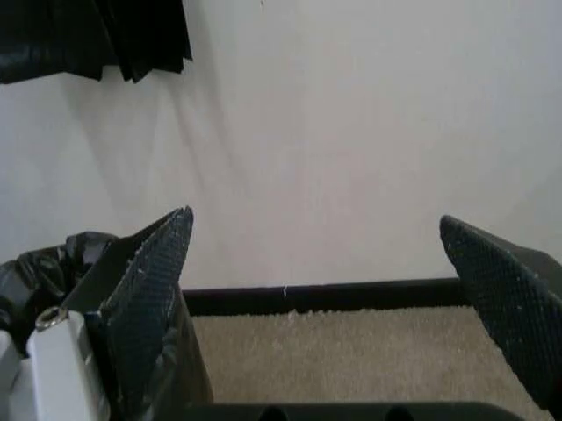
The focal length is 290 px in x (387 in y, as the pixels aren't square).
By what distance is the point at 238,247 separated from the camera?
0.57m

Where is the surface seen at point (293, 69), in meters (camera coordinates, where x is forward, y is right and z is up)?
(0.441, 0.028, 0.167)

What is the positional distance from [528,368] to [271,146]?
17.04 inches

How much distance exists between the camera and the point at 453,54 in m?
0.42

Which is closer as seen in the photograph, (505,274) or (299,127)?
(505,274)

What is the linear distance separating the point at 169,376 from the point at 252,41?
14.27 inches

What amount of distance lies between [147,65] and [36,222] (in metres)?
0.41

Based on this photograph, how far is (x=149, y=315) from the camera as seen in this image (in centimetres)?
8.6

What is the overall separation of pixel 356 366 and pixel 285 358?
0.13m

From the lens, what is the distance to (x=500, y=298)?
9.0cm

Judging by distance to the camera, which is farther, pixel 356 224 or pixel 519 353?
pixel 356 224

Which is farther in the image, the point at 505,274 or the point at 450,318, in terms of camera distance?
the point at 450,318

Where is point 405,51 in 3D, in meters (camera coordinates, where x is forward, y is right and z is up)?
(0.422, 0.195, 0.182)

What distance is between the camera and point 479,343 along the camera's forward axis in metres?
0.53

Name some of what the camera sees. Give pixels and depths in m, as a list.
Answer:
- bag (53,262): 0.322 m

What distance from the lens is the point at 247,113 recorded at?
471mm

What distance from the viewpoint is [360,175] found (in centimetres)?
50.1

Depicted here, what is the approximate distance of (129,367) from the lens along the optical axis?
0.07 m
